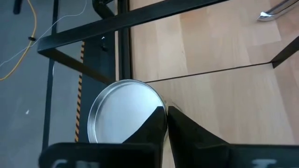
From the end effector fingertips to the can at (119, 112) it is 3.6 cm.
